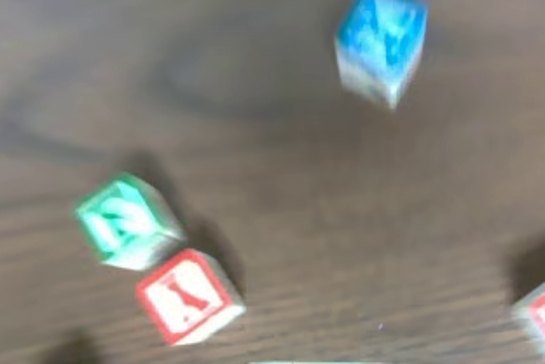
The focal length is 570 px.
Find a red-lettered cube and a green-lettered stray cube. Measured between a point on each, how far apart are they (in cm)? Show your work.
Red-lettered cube: pixel (187, 296), depth ~ 23.4 cm
Green-lettered stray cube: pixel (124, 214), depth ~ 24.0 cm
Difference in the image plane ~ 4.4 cm
Depth difference = 24.0 - 23.4 = 0.6 cm
Straight-line distance = sqrt(difference in the image plane**2 + depth difference**2) = sqrt(4.4**2 + 0.6**2) = 4.4 cm
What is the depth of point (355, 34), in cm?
23.8
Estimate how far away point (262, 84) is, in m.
0.27
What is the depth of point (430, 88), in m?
0.26
